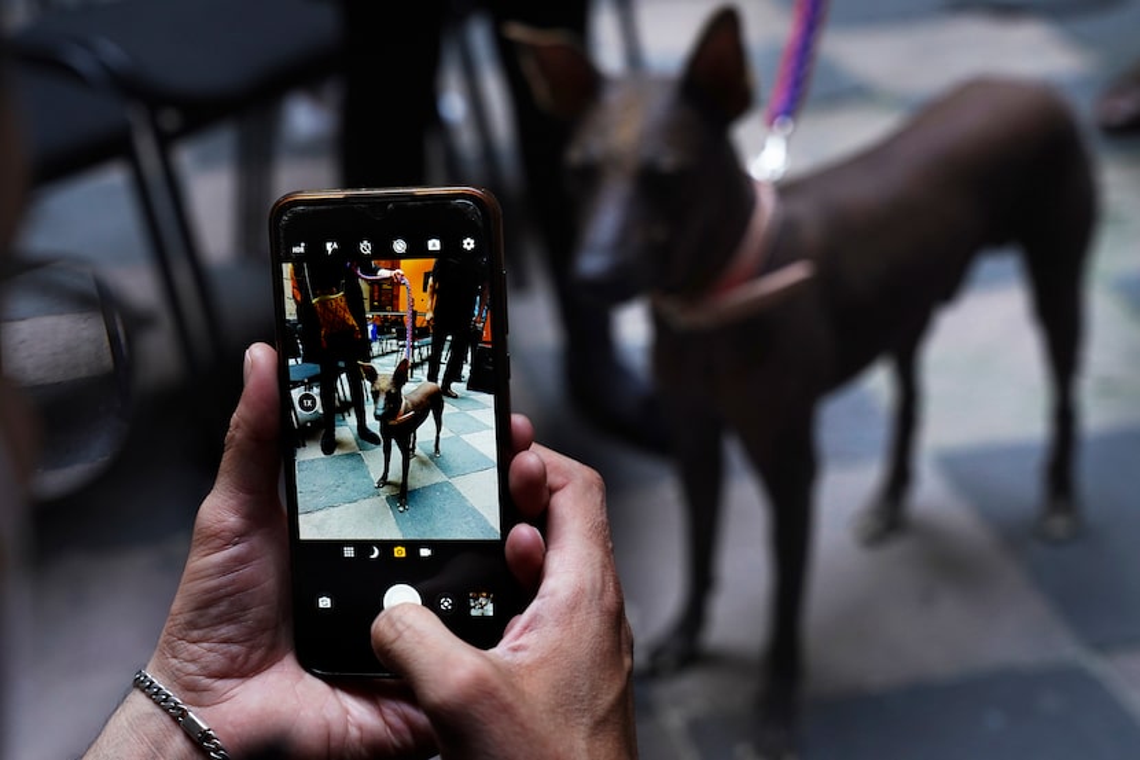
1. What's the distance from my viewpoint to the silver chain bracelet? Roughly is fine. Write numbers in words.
Six hundred fifty-six millimetres.
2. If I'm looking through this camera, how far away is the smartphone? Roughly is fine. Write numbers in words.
Six hundred twenty-two millimetres.
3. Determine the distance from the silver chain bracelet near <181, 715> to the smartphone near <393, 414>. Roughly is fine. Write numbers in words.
One hundred thirty-two millimetres.
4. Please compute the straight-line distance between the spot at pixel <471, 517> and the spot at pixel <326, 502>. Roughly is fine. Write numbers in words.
Forty-nine millimetres.
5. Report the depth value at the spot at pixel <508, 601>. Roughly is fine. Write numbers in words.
Six hundred sixty-one millimetres.
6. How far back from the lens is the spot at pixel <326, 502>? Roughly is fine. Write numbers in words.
Six hundred forty-nine millimetres.
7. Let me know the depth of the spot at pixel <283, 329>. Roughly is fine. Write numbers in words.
Six hundred thirty-six millimetres.
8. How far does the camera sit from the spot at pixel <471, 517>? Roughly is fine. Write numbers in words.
Six hundred fifty-six millimetres.
